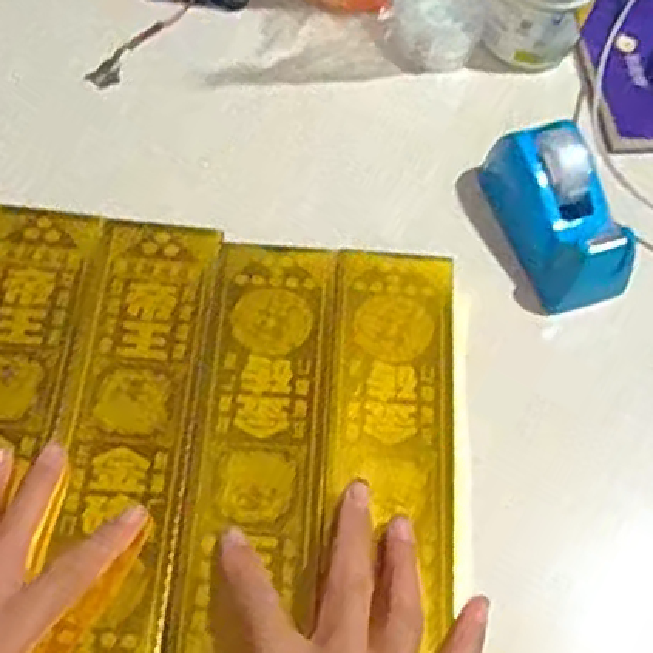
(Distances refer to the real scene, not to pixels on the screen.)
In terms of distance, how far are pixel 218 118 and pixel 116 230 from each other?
138 mm

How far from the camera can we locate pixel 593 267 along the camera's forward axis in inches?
20.31

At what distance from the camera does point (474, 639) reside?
412mm

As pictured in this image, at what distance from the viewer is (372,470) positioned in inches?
17.97

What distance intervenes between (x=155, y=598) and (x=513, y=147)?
13.05 inches

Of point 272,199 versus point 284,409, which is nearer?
point 284,409

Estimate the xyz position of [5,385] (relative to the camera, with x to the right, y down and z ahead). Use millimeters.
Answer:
(-168, 30, 470)

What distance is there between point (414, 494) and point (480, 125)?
29.3 centimetres

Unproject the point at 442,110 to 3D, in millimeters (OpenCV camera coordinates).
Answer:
(82, -154, 623)

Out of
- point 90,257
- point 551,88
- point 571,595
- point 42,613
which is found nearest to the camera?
point 42,613

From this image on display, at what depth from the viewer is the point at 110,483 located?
1.469 feet

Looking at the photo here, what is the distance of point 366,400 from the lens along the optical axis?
474mm

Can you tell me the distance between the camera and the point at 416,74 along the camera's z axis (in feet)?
2.053

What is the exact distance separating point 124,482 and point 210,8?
0.364 m

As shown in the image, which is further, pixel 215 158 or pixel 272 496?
pixel 215 158

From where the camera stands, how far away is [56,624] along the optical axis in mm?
412

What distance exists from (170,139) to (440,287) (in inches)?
8.67

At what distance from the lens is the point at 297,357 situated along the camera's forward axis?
1.580 feet

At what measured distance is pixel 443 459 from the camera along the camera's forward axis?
46.0 cm

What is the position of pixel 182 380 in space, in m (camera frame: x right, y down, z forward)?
(-0.076, 0.029, 0.476)

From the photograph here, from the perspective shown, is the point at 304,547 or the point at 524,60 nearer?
the point at 304,547

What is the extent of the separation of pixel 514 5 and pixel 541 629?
1.329 feet

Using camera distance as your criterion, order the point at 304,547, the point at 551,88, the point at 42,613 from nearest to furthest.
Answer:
the point at 42,613 → the point at 304,547 → the point at 551,88
